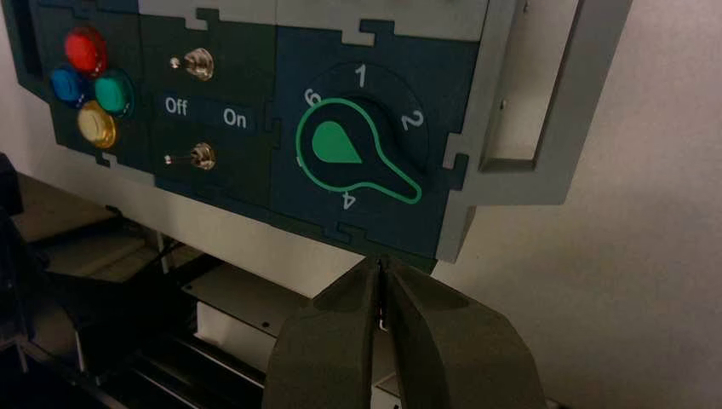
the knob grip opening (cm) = 5.0
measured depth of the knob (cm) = 16.0
